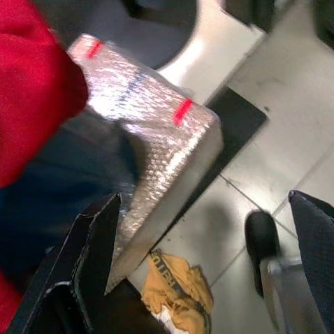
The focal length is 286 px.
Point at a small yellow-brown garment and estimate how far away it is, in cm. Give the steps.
Location: (177, 292)
Endpoints: (142, 286), (212, 299)
Size in the image = √((212 − 142)² + (299 − 286)²) = 71 px
Physical size ≈ 16.9 cm
Depth = focal length × physical size / size in the image = 286 × 16.9 / 71 = 68.1 cm
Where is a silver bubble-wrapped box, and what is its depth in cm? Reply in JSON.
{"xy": [145, 118], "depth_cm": 48.2}
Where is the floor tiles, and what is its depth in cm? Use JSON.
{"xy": [279, 138], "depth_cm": 66.6}
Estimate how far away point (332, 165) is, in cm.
64.7
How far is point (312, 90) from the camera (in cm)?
67.9
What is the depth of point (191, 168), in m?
0.504
